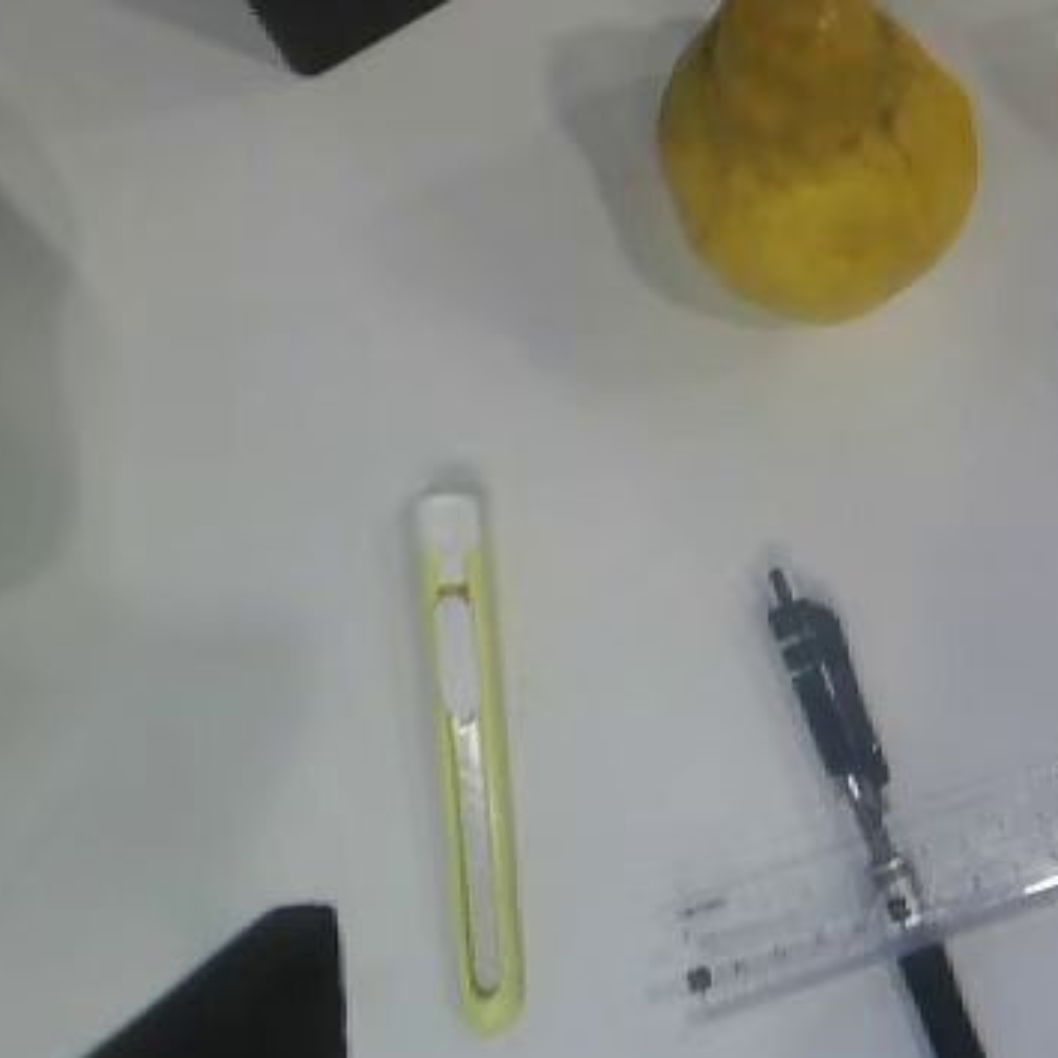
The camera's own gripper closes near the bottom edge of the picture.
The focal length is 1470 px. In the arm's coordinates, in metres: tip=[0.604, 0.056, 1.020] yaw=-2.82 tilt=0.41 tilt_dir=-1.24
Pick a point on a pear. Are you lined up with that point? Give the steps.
Pear: at (817, 138)
Going straight down, the gripper lands at: (739, 808)
Error right in the image ≈ 0.015 m
Error up in the image ≈ 0.140 m
Image right, in the arm's axes = (cos(yaw), sin(yaw)) = (cos(-2.82), sin(-2.82)) = (-0.949, -0.316)
Image up, in the arm's axes = (-sin(yaw), cos(yaw)) = (0.316, -0.949)
Move = error right · image right + error up · image up = 0.015 · (-0.949, -0.316) + 0.140 · (0.316, -0.949) = (0.030, -0.138) m
Target = tip + move = (0.604, 0.056) + (0.030, -0.138) = (0.634, -0.082) m
Length of the move = √(0.030² + (-0.138)²) = 0.141 m
Lined up (within 0.02 m)? 0.141 ≥ 0.02, so no
